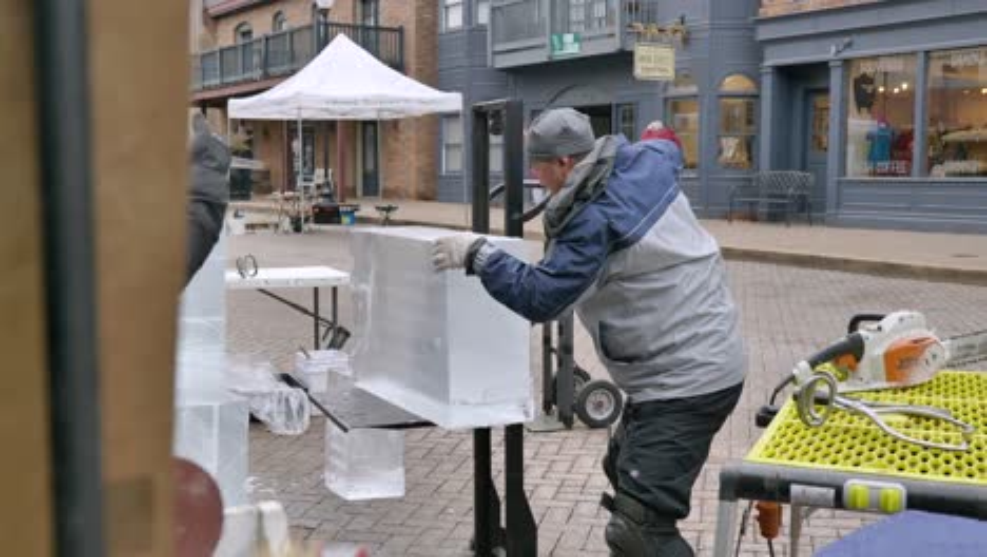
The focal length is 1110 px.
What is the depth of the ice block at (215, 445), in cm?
333.4
